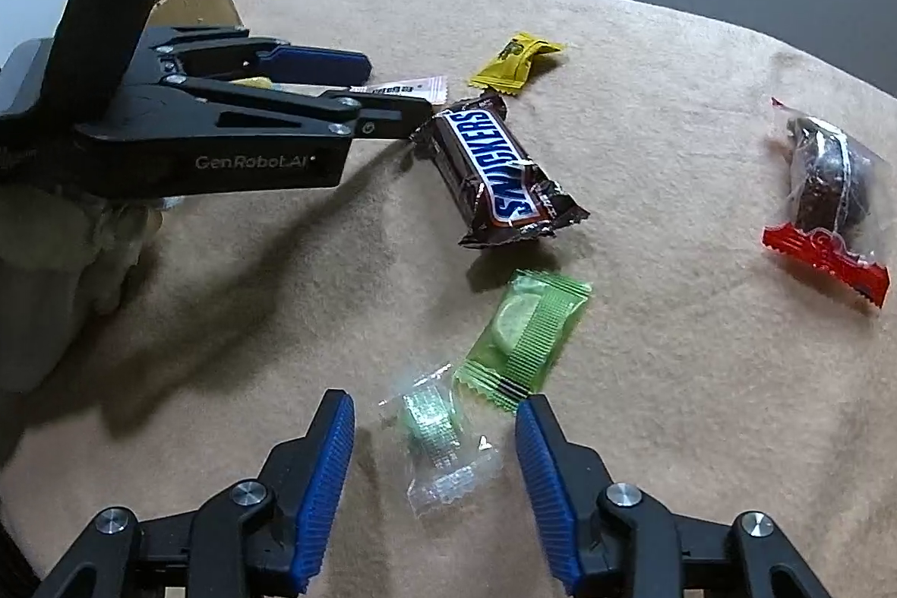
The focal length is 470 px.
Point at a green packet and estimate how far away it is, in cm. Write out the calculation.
Location: (516, 349)
Opposite edges: (494, 315), (558, 354)
Size in pixels = √((558 − 494)² + (354 − 315)²) = 75 px
True size ≈ 2.3 cm
Distance from the camera = focal length × true size / size in pixels = 470 × 2.3 / 75 = 14.4 cm
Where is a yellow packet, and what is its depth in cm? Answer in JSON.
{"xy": [508, 71], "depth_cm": 19.3}
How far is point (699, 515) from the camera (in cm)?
9.8
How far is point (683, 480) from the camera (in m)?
0.10
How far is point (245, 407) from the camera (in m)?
0.14
